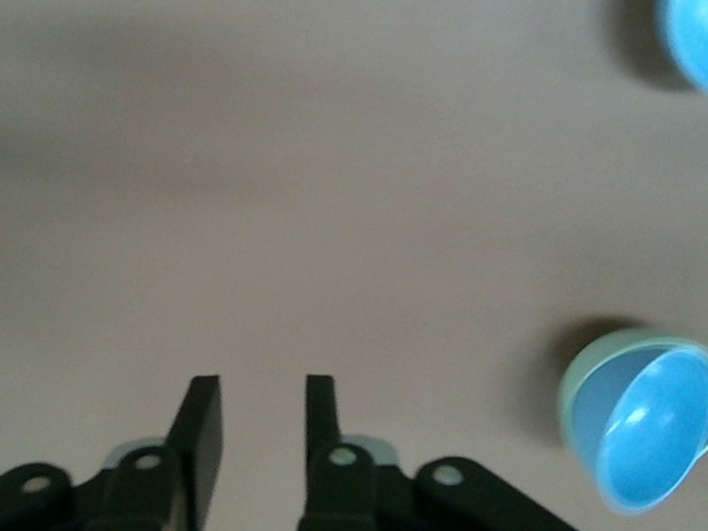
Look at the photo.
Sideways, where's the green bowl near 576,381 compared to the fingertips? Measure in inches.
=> 9.0 in to the right
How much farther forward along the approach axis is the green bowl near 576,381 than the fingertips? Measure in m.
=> 0.310 m
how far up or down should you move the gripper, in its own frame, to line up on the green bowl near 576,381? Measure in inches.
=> 5.0 in down
